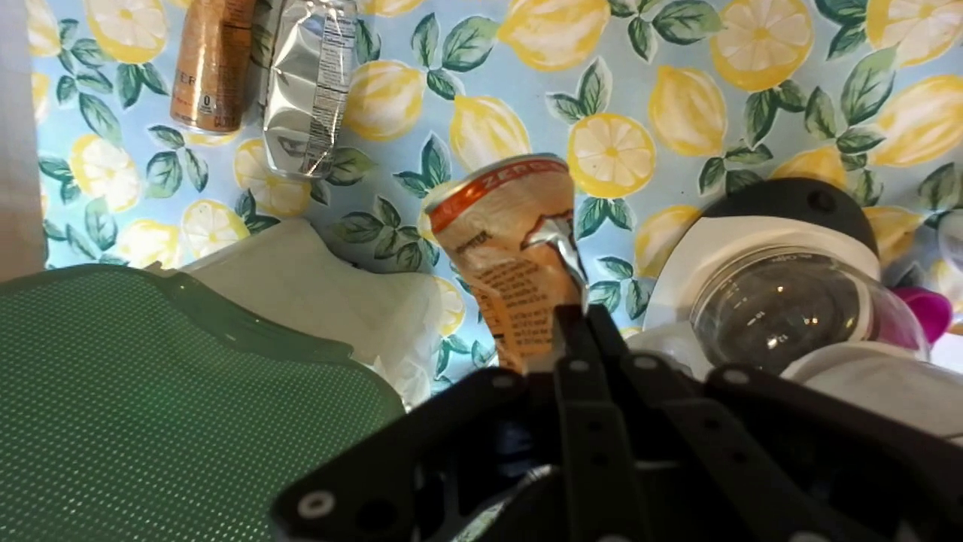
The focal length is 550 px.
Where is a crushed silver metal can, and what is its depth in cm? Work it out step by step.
Pixel: (312, 65)
Edges: (268, 79), (347, 92)
Size in pixels = sqrt((347 - 268)**2 + (92 - 79)**2) = 80 px
Real size ~ 6.4 cm
Distance from the camera = focal length * real size / size in pixels = 550 * 6.4 / 80 = 44.0 cm
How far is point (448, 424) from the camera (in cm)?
10.5
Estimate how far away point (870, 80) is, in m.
0.448
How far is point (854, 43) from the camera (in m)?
0.438
